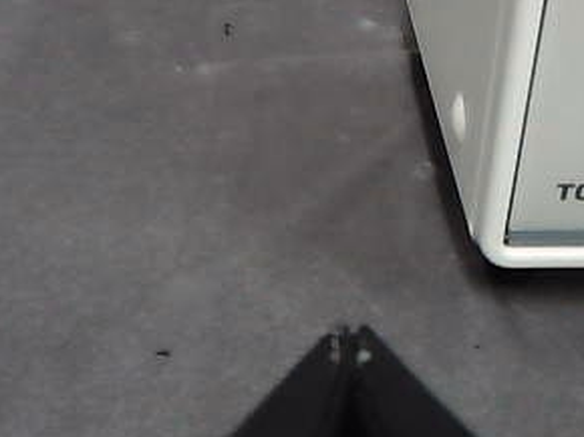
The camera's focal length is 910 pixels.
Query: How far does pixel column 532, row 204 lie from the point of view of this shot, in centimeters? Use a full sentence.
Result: Seen from the camera, pixel column 532, row 204 lies at a depth of 27.6 centimeters.
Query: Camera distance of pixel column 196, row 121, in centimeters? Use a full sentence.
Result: The camera sees pixel column 196, row 121 at a depth of 40.6 centimeters.
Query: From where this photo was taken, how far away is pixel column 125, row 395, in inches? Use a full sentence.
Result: Looking through the camera, pixel column 125, row 395 is about 10.9 inches away.
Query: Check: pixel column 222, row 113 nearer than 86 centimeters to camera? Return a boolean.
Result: True
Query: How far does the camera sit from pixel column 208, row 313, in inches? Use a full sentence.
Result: In this image, the depth of pixel column 208, row 313 is roughly 12.1 inches.
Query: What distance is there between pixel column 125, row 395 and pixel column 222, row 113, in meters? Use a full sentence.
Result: Going straight from pixel column 125, row 395 to pixel column 222, row 113 covers 0.168 meters.
